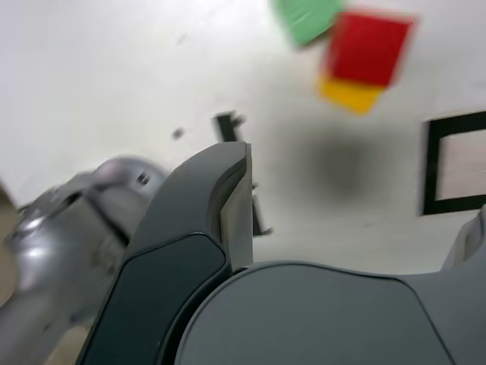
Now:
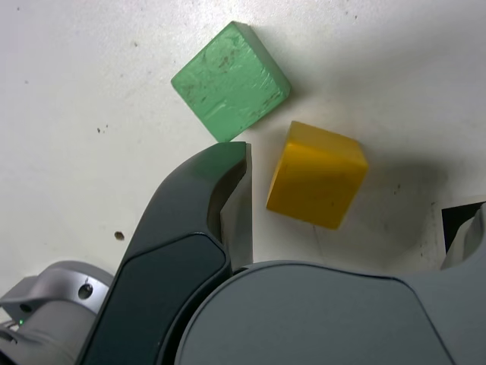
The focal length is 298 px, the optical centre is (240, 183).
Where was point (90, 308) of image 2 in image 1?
[144, 195]
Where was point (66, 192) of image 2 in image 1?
[139, 88]
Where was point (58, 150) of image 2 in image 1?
[142, 48]
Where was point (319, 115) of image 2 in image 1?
hidden
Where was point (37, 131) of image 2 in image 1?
[126, 29]
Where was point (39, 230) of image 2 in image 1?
[104, 125]
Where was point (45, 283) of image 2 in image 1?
[107, 171]
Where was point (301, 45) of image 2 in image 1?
out of view
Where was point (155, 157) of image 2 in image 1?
[228, 59]
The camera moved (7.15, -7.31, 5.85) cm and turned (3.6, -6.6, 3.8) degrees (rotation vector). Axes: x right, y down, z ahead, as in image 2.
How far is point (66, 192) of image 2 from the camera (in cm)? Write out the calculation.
In image 1: (139, 88)
Lens distortion: small
Without the rotation = (139, 88) rotated by (-3.6, 6.6, -3.8) degrees = (172, 116)
Shift in x = 172 − 66 = 106 px
Pixels from centre = 172 − 240 = -68 px
Depth = (focal length × move right − pixels from centre × move ahead) ÷ shift = (298 × 7.15 − (-68) × 5.85) ÷ 106 = (2130.7 − (-397.8)) ÷ 106 = 2528.5 ÷ 106 = 23.9 cm
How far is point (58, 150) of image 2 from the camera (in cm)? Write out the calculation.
In image 1: (142, 48)
Lens distortion: small
Without the rotation = (142, 48) rotated by (-3.6, 6.6, -3.8) degrees = (173, 79)
Shift in x = 173 − 58 = 115 px
Pixels from centre = 173 − 240 = -67 px
Depth = (focal length × move right − pixels from centre × move ahead) ÷ shift = (298 × 7.15 − (-67) × 5.85) ÷ 115 = (2130.7 − (-391.95)) ÷ 115 = 2522.65 ÷ 115 = 21.9 cm
